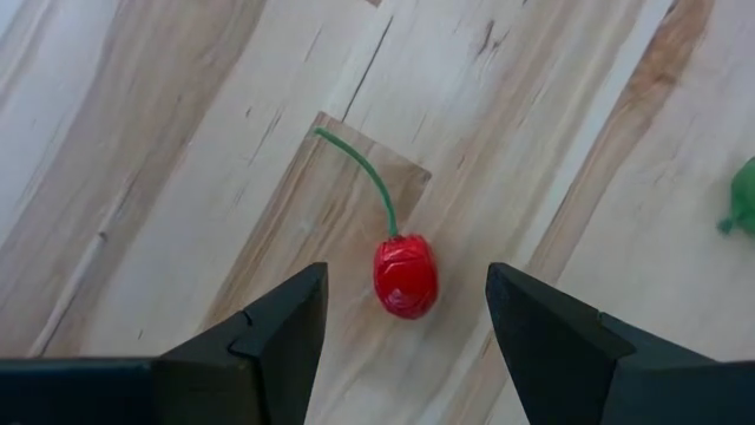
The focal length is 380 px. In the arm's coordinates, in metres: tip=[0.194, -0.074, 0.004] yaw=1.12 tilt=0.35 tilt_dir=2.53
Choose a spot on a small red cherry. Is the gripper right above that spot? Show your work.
Small red cherry: pixel (405, 272)
Where the gripper would land: (410, 277)
Error right in the image ≈ -0.002 m
Error up in the image ≈ 0.001 m
Image right, in the arm's axes = (cos(yaw), sin(yaw)) = (cos(1.12), sin(1.12)) = (0.436, 0.900)
Image up, in the arm's axes = (-sin(yaw), cos(yaw)) = (-0.900, 0.436)
Move = error right · image right + error up · image up = -0.002 · (0.436, 0.900) + 0.001 · (-0.900, 0.436) = (-0.002, -0.001) m
New position = tip + move = (0.194, -0.074) + (-0.002, -0.001) = (0.192, -0.075) m
Length of the move = √((-0.002)² + (-0.001)²) = 0.002 m
Lined up (within 0.02 m)? 0.002 < 0.02, so yes
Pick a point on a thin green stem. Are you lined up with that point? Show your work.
Thin green stem: pixel (321, 131)
Where the gripper would land: (410, 277)
Error right in the image ≈ -0.028 m
Error up in the image ≈ 0.047 m
Image right, in the arm's axes = (cos(yaw), sin(yaw)) = (cos(1.12), sin(1.12)) = (0.436, 0.900)
Image up, in the arm's axes = (-sin(yaw), cos(yaw)) = (-0.900, 0.436)
Move = error right · image right + error up · image up = -0.028 · (0.436, 0.900) + 0.047 · (-0.900, 0.436) = (-0.055, -0.005) m
New position = tip + move = (0.194, -0.074) + (-0.055, -0.005) = (0.139, -0.079) m
Length of the move = √((-0.055)² + (-0.005)²) = 0.055 m
Lined up (within 0.02 m)? 0.055 ≥ 0.02, so no
